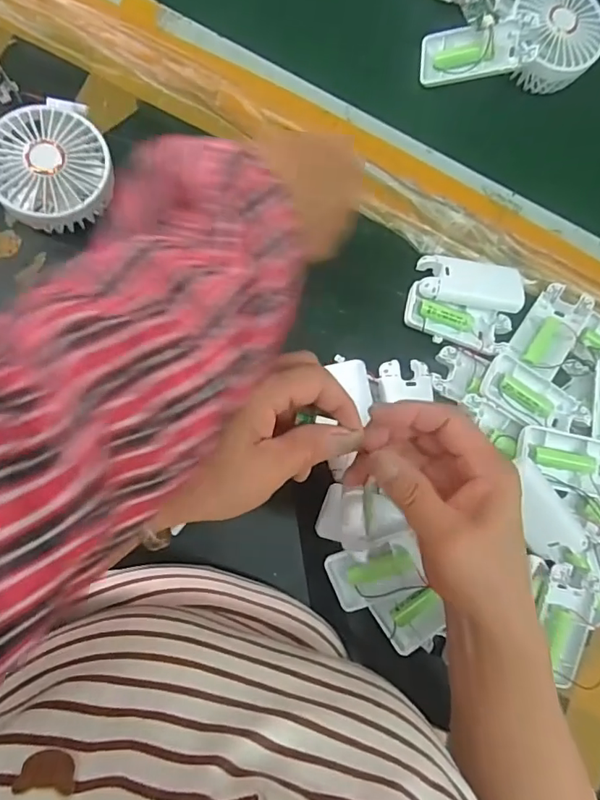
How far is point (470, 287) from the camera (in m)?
0.423
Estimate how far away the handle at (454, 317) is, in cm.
42.7
